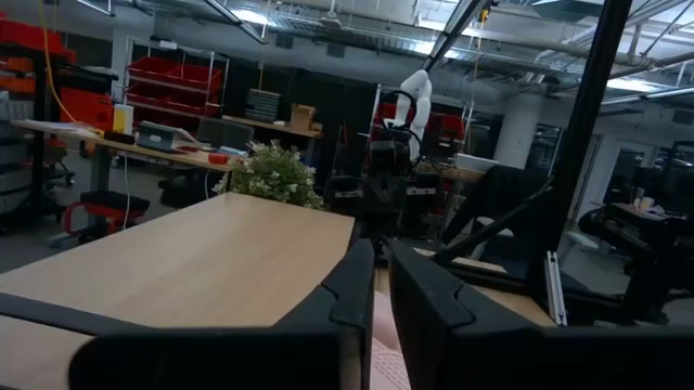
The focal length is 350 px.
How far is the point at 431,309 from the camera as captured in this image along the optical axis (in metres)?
0.066

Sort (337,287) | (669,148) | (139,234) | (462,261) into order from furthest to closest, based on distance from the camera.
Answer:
(669,148) > (462,261) > (139,234) > (337,287)

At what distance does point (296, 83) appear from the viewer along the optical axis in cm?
534.6

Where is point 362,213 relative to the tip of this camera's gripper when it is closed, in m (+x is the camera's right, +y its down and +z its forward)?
(0.013, 0.008, 0.484)

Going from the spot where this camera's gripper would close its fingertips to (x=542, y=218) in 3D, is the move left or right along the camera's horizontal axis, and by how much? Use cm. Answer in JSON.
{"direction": "right", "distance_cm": 39.9}

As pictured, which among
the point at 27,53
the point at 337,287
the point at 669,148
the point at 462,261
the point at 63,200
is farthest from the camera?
the point at 669,148

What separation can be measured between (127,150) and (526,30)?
4637 millimetres

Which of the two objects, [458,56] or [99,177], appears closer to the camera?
[99,177]

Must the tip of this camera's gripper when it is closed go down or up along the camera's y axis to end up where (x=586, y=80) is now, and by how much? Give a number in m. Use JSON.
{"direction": "up", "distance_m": 0.255}

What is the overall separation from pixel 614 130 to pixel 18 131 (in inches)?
232.92

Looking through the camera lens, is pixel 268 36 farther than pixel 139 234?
Yes

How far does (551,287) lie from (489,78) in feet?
15.885

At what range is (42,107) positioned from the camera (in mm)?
2432

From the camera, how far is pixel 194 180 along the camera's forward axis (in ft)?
8.642

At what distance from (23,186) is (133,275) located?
3177mm

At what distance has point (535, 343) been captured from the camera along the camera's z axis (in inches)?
1.38

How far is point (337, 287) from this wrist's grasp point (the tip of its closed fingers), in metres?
0.038

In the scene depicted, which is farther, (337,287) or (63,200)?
(63,200)

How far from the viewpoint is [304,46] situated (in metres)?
5.337

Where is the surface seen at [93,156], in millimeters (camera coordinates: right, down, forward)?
(-1961, -318, 2666)

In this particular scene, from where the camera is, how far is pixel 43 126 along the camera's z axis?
2.259 m

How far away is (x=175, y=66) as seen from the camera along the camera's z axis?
5.144 metres

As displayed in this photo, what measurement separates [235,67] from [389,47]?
92.78 inches

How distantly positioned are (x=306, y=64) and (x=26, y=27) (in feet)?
11.579

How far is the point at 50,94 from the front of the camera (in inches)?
95.63

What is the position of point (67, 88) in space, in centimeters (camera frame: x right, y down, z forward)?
(-204.7, -79.8, 252.2)

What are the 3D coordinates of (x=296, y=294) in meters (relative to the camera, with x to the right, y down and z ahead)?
(-0.042, 0.077, 0.279)
